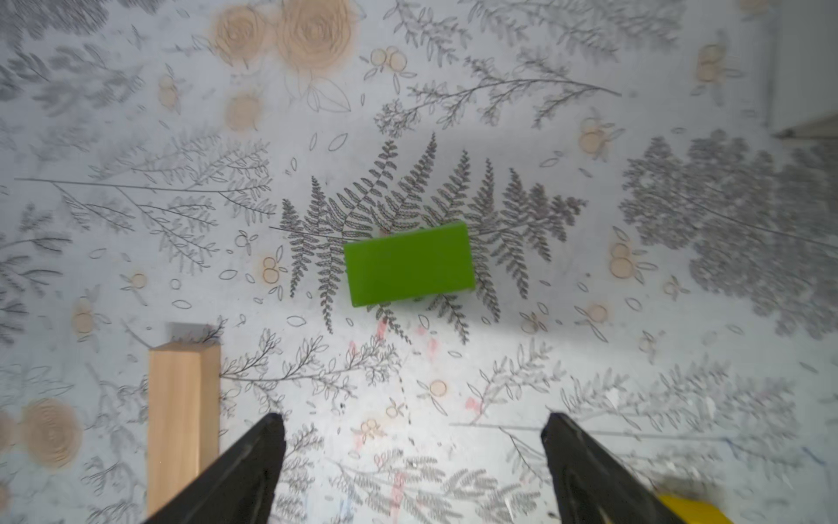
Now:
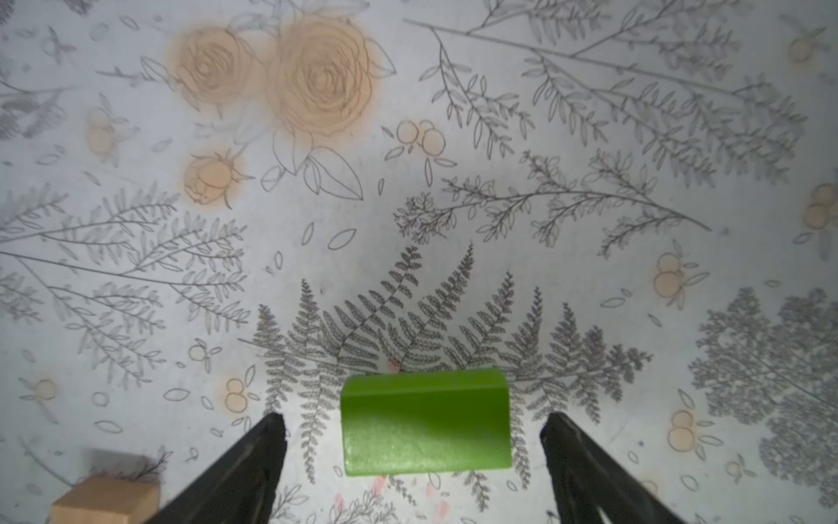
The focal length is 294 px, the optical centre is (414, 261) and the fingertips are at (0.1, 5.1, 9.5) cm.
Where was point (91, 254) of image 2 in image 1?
[165, 178]
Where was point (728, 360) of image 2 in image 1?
[651, 197]
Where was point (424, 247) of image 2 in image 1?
[398, 140]
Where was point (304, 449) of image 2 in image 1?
[323, 306]
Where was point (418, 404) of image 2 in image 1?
[400, 244]
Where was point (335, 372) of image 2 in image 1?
[341, 243]
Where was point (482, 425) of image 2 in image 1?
[450, 255]
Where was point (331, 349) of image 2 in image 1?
[336, 226]
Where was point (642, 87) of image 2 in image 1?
out of view
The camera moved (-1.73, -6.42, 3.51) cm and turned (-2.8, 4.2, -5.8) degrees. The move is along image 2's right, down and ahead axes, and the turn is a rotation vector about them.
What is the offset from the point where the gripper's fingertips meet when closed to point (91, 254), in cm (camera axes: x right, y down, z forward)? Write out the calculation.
In image 1: (165, 178)
Lens distortion: small
With the camera's turn undone = (165, 178) rotated by (2.8, -4.2, 5.8) degrees = (132, 128)
Parallax in y = 128 − 254 = -126 px
Pixels from centre = 128 − 261 = -133 px
Depth = (focal length × move down − pixels from centre × move ahead) ÷ parallax = (294 × (-6.42) − (-133) × 3.51) ÷ (-126) = (-1887.48 − (-466.83)) ÷ (-126) = -1420.65 ÷ (-126) = 11.3 cm
Right of the camera = (x − centre x) × depth ÷ focal length = (91 − 414) × 11.3 ÷ 294 = -12.4 cm
Down from the camera = (y − centre y) × depth ÷ focal length = (254 − 261) × 11.3 ÷ 294 = -0.3 cm
Offset = (right, down, depth) − fingertips = (-12.4, -0.3, 11.3) − (0.1, 5.1, 9.5) = (-12.5, -5.4, 1.8) cm
Would the fingertips close on that exact spot? no
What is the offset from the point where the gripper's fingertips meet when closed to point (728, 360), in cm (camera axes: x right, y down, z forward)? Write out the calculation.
In image 1: (651, 197)
Lens distortion: small
With the camera's turn undone = (651, 197) rotated by (2.8, -4.2, 5.8) degrees = (625, 208)
Parallax in y = 208 − 360 = -152 px
Pixels from centre = 208 − 261 = -53 px
Depth = (focal length × move down − pixels from centre × move ahead) ÷ parallax = (294 × (-6.42) − (-53) × 3.51) ÷ (-152) = (-1887.48 − (-186.03)) ÷ (-152) = -1701.45 ÷ (-152) = 11.2 cm
Right of the camera ≈ 12.0 cm
Down from the camera ≈ 3.5 cm
Offset = (right, down, depth) − fingertips = (12.0, 3.5, 11.2) − (0.1, 5.1, 9.5) = (11.9, -1.6, 1.7) cm
Would the fingertips close on that exact spot? no
